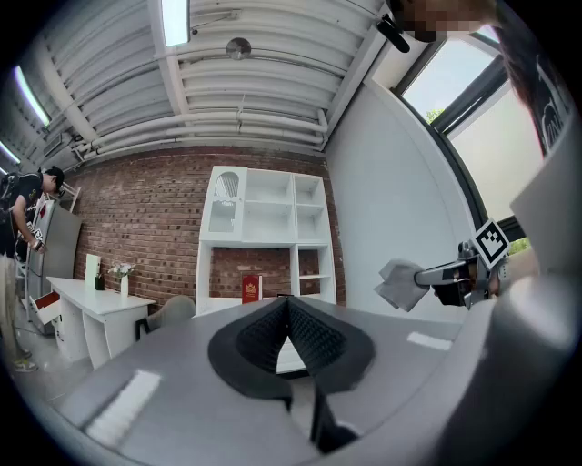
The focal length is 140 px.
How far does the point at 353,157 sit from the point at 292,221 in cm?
101.2

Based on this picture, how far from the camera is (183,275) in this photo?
1.032 m

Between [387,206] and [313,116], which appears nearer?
[387,206]

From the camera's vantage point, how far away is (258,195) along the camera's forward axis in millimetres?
1314

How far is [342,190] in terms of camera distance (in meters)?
1.519

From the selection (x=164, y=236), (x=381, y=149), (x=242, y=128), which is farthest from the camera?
(x=242, y=128)

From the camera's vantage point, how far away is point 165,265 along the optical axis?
3.313ft

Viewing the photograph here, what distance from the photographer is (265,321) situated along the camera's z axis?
78mm

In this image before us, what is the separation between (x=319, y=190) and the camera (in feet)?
4.238

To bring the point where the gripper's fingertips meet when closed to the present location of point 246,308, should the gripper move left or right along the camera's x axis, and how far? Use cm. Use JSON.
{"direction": "left", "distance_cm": 3.8}

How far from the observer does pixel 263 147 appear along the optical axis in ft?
5.434

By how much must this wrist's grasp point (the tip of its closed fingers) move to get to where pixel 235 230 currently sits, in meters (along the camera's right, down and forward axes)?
(-0.388, -0.059, 0.826)

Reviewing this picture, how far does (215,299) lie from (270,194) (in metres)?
1.098

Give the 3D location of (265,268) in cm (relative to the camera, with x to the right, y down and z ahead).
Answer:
(-21.7, 34.5, 122.6)

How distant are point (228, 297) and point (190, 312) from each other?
1.193ft

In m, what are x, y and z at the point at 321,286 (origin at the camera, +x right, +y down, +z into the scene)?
(0.288, 0.497, 1.177)

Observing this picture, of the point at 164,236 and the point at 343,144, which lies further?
the point at 343,144

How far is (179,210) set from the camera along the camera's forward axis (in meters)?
1.175

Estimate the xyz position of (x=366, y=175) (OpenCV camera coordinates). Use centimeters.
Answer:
(73.6, -53.7, 115.4)

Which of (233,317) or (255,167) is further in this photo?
(255,167)

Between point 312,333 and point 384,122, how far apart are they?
1.545 metres

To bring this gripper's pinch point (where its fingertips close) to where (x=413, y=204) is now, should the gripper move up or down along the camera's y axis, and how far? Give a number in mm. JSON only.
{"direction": "up", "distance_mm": 239}

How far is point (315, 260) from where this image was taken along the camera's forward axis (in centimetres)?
135.1

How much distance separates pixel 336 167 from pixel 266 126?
3.235ft

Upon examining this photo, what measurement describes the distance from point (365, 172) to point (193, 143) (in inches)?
81.87

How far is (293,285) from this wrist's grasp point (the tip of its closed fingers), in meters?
1.029

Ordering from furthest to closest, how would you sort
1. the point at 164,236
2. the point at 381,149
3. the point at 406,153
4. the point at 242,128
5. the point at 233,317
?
the point at 242,128
the point at 164,236
the point at 381,149
the point at 406,153
the point at 233,317
